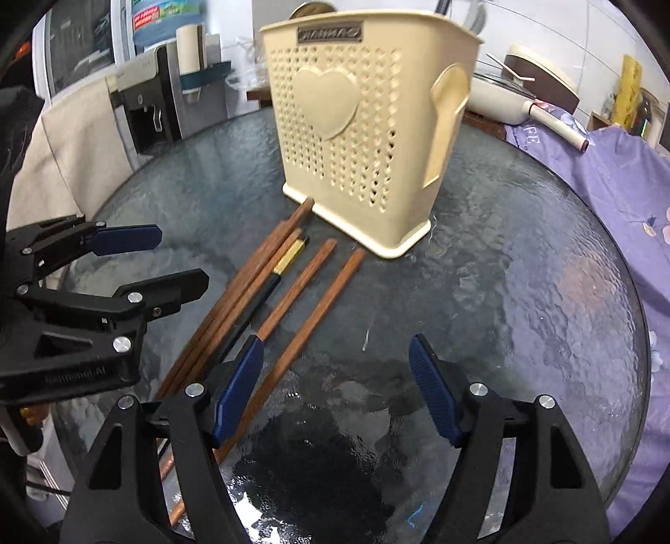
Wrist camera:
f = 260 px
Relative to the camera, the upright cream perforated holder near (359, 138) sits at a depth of 13.6 centimeters.
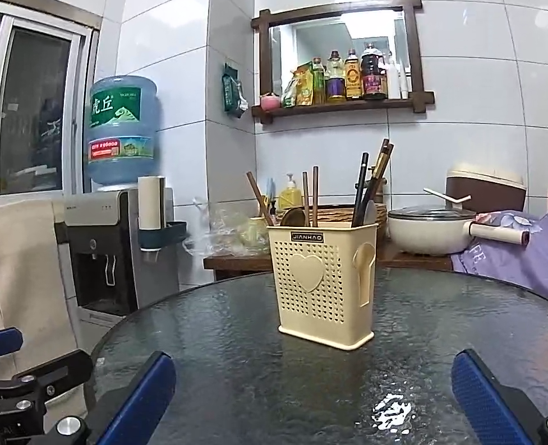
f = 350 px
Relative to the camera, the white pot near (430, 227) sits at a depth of 89.1 centimeters.
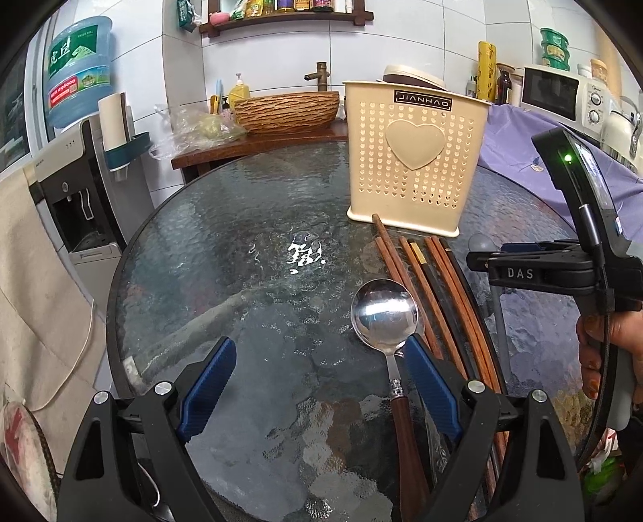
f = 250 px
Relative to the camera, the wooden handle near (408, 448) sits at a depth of 9.6 centimeters.
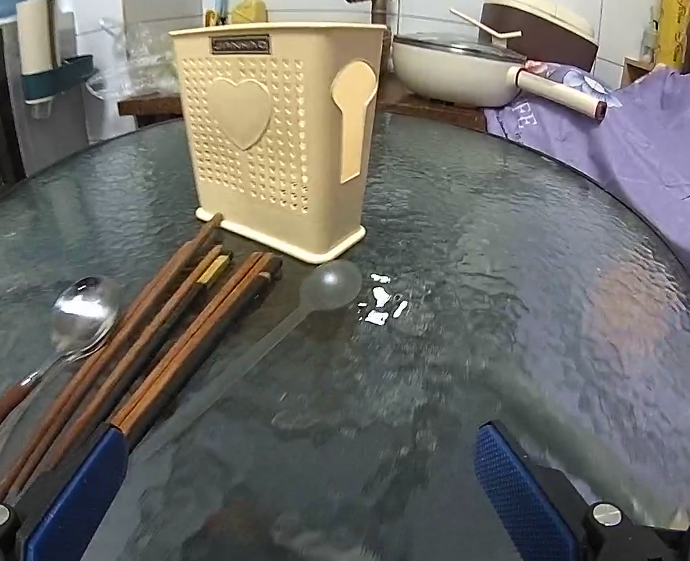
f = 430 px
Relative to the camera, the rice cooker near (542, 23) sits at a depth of 77.3 centimeters.
